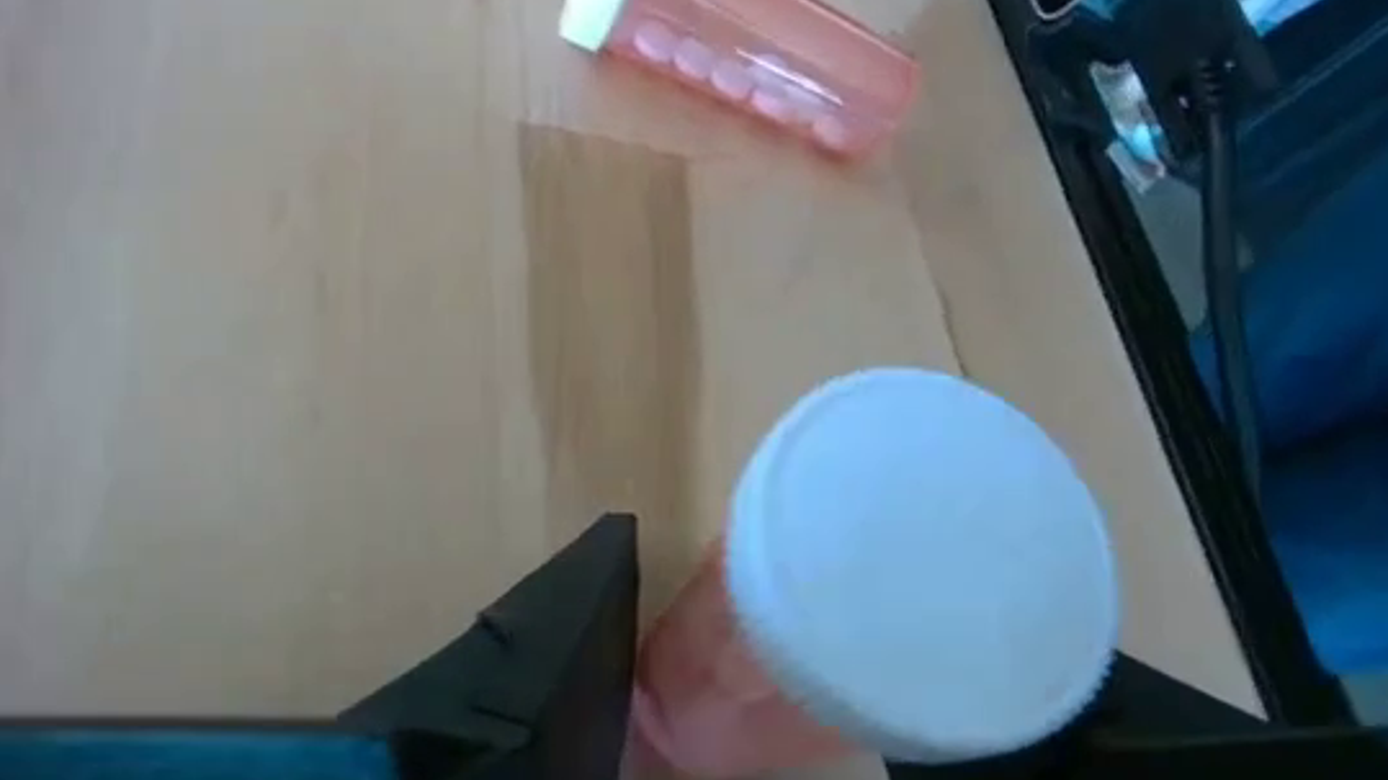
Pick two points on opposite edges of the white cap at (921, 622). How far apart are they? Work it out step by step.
Actual span: about 2.7 cm
Endpoints: (921, 371), (921, 760)
Apparent span = 760 - 371 = 389 px
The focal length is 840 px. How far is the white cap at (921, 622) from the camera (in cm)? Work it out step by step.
Distance = focal length * actual span / apparent span = 840 * 2.7 / 389 = 5.8 cm
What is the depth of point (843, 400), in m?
0.059
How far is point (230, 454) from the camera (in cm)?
10.7
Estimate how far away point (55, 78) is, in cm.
11.5
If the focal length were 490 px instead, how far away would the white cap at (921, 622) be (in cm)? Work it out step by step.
Distance = focal length * actual span / apparent span = 490 * 2.7 / 389 = 3.4 cm
